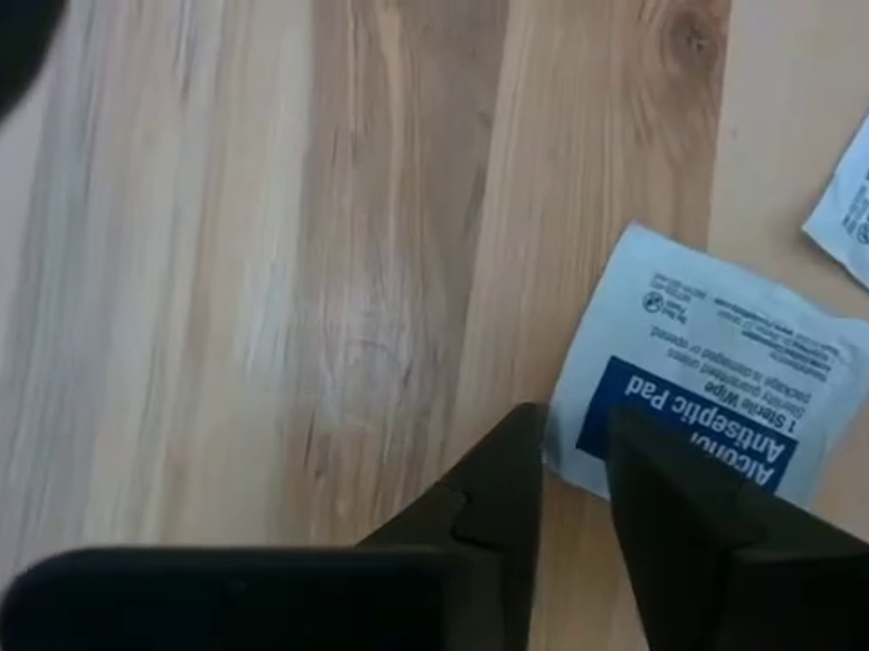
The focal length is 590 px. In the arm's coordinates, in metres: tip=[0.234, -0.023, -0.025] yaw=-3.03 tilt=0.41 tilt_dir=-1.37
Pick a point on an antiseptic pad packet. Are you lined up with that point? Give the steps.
Antiseptic pad packet: pixel (719, 389)
Going straight down, the gripper lands at: (577, 433)
Error right in the image: about 0.023 m
Error up in the image: about 0.008 m
Image right, in the arm's axes = (cos(yaw), sin(yaw)) = (cos(-3.03), sin(-3.03)) = (-0.994, -0.111)
Image up, in the arm's axes = (-sin(yaw), cos(yaw)) = (0.111, -0.994)
Move = error right * image right + error up * image up = 0.023 * (-0.994, -0.111) + 0.008 * (0.111, -0.994) = (-0.022, -0.011) m
Goal = tip + move = (0.234, -0.023) + (-0.022, -0.011) = (0.212, -0.034) m
Length of the move = sqrt((-0.022)^2 + (-0.011)^2) = 0.025 m
Lined up (within 0.02 m)? 0.025 >= 0.02, so no
